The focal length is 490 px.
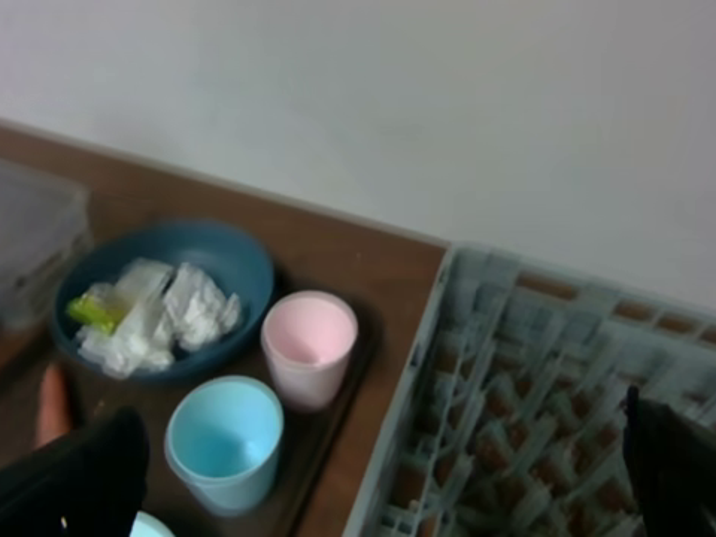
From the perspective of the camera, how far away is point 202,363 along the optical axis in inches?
16.52

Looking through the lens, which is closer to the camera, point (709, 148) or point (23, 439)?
point (23, 439)

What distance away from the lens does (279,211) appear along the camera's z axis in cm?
65.1

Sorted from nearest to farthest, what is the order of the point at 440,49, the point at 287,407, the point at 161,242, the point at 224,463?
the point at 224,463
the point at 287,407
the point at 440,49
the point at 161,242

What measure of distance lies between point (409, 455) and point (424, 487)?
29 millimetres

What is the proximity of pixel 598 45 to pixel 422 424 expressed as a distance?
0.375m

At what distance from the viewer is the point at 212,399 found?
0.357 m

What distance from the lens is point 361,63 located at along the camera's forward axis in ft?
1.680

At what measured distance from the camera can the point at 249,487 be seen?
1.105 feet

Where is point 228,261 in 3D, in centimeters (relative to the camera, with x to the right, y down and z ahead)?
(-14.3, -0.7, 54.6)

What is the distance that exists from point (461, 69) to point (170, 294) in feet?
1.194

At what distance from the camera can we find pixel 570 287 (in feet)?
1.497

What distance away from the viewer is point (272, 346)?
1.313 feet

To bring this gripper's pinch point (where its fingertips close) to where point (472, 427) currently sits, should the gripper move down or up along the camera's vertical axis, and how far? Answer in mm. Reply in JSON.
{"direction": "down", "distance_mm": 92}

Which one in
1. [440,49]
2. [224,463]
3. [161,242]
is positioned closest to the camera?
[224,463]

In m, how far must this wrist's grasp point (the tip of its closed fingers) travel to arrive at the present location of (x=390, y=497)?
0.324

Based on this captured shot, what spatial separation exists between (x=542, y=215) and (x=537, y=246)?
0.046m

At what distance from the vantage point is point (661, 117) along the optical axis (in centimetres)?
44.4

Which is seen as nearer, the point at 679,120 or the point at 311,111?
the point at 679,120

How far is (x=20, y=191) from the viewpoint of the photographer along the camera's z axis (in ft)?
1.751

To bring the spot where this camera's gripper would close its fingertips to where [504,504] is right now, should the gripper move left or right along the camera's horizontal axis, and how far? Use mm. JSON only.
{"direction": "right", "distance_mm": 113}

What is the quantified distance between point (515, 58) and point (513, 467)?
37.2 cm

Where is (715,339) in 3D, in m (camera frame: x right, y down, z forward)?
(0.332, 0.066, 0.434)

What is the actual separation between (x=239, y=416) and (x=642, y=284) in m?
0.481

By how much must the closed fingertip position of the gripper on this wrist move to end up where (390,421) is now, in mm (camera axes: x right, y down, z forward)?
(19, 71, 237)

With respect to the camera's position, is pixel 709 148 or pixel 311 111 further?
pixel 311 111

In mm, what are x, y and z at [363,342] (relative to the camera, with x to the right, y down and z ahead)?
(6, 76, 497)
